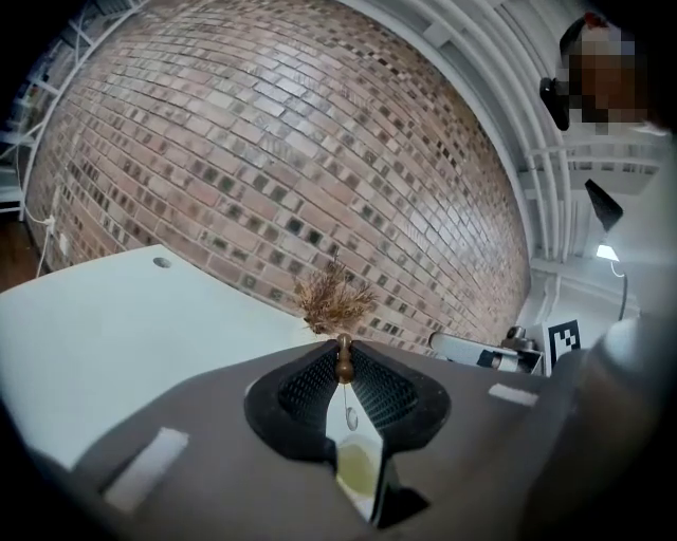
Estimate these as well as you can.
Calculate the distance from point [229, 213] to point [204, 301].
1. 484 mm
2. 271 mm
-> 2
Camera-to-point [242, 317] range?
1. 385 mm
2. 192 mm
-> 1
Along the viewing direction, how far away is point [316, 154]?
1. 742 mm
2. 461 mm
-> 2
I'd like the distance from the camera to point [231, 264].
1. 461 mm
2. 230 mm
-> 1
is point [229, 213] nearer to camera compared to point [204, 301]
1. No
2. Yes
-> 1
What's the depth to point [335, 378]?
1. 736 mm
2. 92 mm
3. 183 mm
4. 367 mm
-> 2
